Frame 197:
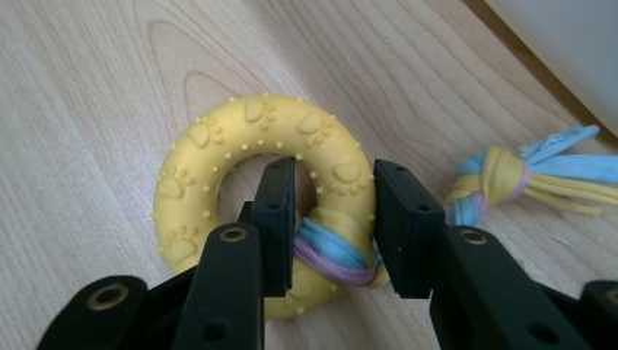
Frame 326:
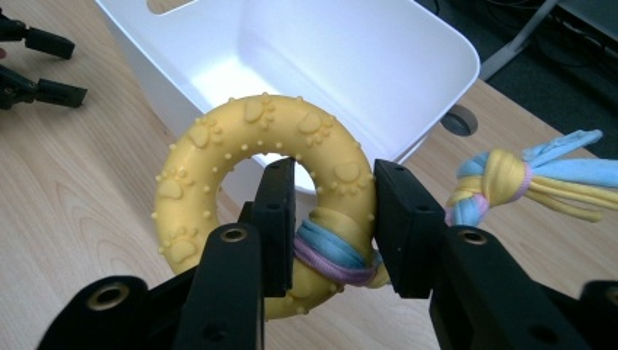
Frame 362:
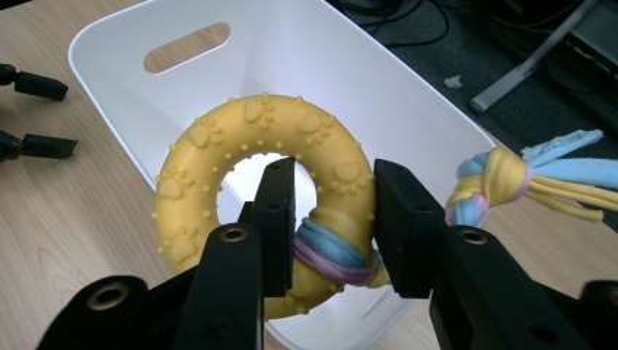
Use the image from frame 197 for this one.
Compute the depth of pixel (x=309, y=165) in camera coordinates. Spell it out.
Nine centimetres
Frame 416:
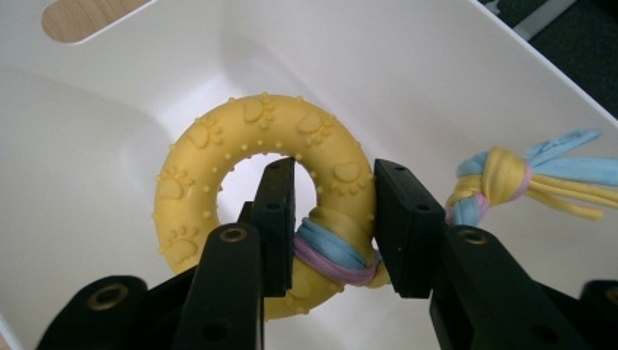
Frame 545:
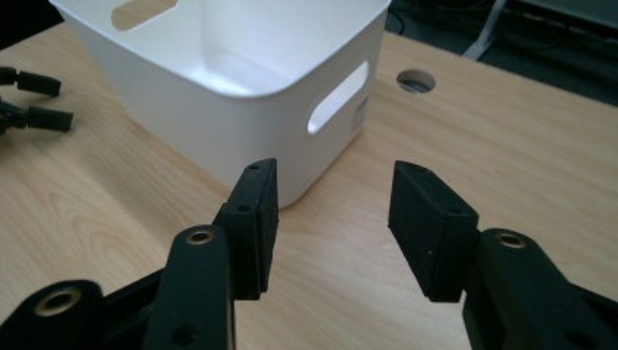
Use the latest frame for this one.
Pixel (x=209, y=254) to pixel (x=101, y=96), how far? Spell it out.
Forty-four centimetres
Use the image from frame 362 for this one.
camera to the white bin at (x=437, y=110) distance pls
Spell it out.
Twenty-three centimetres
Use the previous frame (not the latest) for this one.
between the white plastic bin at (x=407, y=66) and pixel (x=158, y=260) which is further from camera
Pixel (x=158, y=260)
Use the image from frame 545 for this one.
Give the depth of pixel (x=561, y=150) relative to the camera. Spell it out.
Thirty-four centimetres
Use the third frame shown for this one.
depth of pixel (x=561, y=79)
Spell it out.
One hundred forty-seven centimetres
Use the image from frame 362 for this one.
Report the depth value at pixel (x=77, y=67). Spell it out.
Twenty centimetres
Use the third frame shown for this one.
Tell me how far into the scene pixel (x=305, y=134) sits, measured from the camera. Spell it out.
Ten centimetres
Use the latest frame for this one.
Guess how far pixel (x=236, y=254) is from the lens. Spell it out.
Eight centimetres
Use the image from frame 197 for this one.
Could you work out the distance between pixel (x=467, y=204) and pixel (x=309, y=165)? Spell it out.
Five centimetres
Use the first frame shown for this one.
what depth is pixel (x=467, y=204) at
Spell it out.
Ten centimetres
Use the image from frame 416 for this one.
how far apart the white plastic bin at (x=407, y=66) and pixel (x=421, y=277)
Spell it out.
Thirteen centimetres
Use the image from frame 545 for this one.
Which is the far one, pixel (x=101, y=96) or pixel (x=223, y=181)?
Pixel (x=101, y=96)
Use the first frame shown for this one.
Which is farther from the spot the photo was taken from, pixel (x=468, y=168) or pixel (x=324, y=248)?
Pixel (x=468, y=168)
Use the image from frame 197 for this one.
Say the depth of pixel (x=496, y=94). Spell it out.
Twelve centimetres
